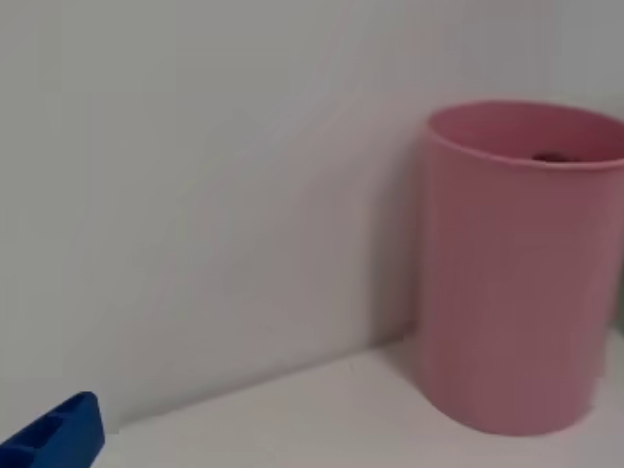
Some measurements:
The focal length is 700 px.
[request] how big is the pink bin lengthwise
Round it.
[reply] I'd guess 26 cm.
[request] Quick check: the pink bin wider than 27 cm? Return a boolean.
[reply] false
